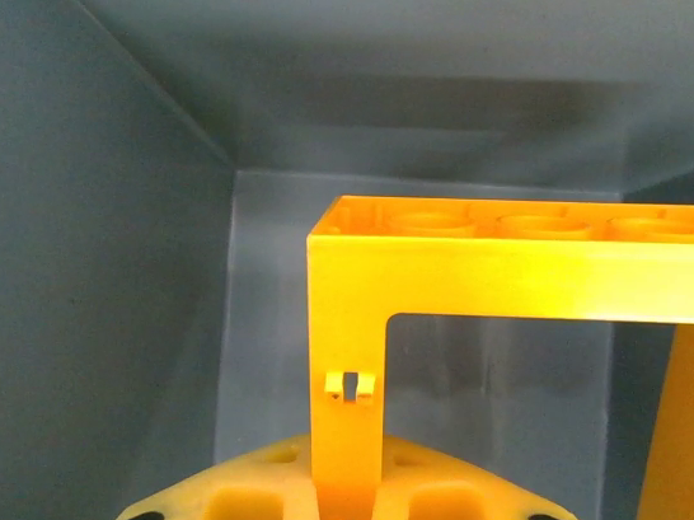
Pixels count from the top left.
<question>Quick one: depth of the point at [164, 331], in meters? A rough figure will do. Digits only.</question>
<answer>0.12</answer>
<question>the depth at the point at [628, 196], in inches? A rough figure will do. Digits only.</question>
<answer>6</answer>
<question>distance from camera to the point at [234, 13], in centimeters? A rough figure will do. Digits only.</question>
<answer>8</answer>
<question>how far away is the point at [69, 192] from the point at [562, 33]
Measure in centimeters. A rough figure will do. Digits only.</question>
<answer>8</answer>
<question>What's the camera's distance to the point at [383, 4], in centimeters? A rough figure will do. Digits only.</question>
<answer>7</answer>
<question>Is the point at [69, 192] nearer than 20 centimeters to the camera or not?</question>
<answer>Yes.</answer>
